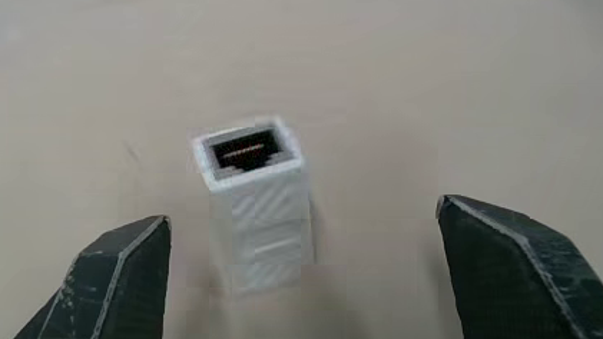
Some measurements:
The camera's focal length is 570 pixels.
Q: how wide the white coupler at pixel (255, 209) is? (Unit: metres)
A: 0.019
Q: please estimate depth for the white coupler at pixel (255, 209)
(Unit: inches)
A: 4.3
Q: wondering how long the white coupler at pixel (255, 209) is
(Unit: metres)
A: 0.035
